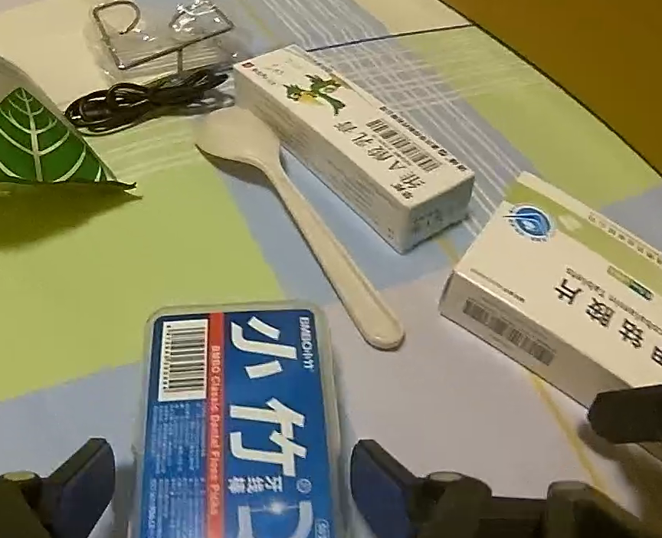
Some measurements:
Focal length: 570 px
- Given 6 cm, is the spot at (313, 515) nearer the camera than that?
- no
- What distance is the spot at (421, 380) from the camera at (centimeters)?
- 19.3 cm
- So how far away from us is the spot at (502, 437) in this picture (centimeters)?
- 18.1 cm
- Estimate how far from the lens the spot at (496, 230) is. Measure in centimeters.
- 20.6 cm
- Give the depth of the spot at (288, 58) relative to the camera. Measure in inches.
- 10.8 in
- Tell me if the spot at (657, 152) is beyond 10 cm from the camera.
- yes
